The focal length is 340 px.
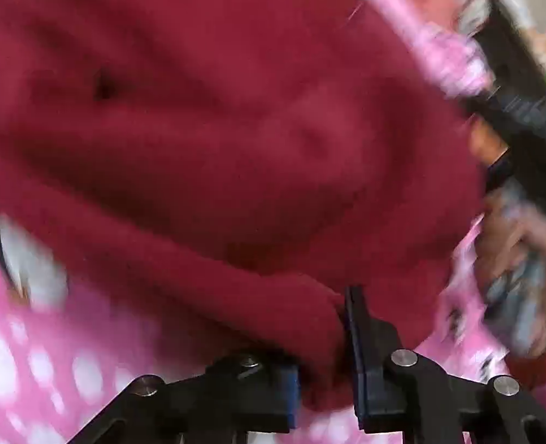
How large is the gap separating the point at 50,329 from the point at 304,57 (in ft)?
0.625

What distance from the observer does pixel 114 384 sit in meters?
0.106

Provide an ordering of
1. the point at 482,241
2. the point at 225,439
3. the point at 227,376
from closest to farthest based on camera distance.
the point at 225,439
the point at 227,376
the point at 482,241

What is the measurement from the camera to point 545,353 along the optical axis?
0.171 m

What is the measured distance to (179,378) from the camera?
0.123 metres

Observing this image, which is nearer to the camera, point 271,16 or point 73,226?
point 73,226

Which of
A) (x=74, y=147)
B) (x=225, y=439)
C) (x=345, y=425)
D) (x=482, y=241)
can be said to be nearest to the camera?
(x=225, y=439)

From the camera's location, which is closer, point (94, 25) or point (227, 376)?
point (227, 376)

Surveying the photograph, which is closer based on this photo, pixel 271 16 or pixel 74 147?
pixel 74 147

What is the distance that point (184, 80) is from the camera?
136 millimetres

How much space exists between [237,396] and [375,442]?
0.522ft

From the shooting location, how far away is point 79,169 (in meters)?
0.106

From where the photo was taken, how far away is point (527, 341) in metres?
0.162

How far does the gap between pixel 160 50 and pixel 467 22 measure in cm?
119.2

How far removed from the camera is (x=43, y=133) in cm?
9.8

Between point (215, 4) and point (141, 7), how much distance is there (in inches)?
1.80

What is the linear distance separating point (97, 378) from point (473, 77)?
65.2 centimetres

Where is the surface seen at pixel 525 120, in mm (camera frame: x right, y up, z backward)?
(174, 72, -178)

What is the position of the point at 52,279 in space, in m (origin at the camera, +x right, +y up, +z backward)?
(-0.082, -0.021, -0.103)

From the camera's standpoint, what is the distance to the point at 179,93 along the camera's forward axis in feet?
0.448

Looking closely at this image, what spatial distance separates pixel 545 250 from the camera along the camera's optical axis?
17.5cm

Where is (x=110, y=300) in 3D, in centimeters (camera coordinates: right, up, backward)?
(-6.3, -3.0, -11.6)

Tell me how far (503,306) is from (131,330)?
0.670 feet
